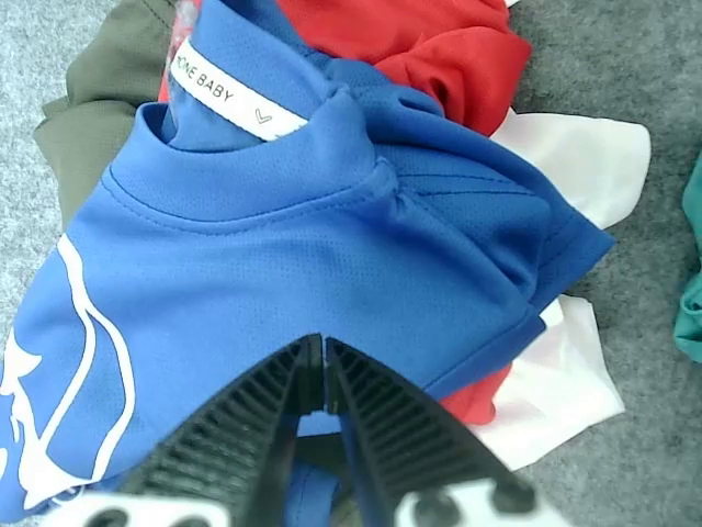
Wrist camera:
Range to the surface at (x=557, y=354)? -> 0.190 m
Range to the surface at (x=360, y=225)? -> 0.135 m
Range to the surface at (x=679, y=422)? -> 0.229 m
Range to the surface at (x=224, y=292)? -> 0.144 m
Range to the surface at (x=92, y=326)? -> 0.159 m
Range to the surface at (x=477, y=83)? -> 0.170 m
